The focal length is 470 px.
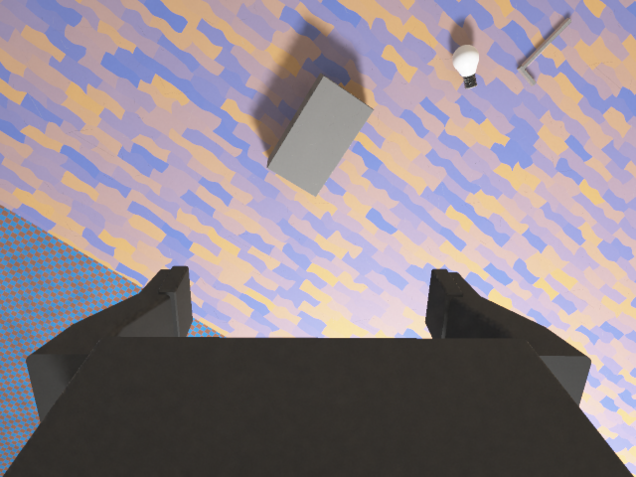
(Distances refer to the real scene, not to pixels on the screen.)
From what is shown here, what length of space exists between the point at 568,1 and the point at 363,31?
19.0 cm

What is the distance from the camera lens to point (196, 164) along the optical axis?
1.511 feet

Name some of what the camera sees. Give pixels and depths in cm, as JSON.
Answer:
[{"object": "hex key", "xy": [539, 51], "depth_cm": 43.8}, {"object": "block", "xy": [318, 135], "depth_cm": 42.0}, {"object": "bulb", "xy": [466, 64], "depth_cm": 42.1}]

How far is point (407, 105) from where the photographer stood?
0.453 metres

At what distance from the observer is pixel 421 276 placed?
0.526 meters

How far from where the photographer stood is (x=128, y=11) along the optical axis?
15.99 inches

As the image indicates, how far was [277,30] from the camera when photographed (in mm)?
420

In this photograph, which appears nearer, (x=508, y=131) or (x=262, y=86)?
(x=262, y=86)

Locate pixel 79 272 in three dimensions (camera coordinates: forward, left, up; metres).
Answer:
(1.378, 0.697, -0.100)

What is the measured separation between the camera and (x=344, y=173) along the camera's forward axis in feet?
1.557

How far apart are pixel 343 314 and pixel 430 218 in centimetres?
14.7

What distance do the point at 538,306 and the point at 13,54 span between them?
23.43 inches

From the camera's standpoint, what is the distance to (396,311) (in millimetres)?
541

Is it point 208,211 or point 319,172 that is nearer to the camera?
point 319,172

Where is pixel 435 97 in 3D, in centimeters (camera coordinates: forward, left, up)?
(45.2, -11.3, 13.5)

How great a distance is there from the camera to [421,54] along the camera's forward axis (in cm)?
43.6

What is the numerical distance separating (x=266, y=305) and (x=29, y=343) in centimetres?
127.5

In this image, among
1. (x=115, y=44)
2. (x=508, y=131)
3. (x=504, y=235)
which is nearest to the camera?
(x=115, y=44)
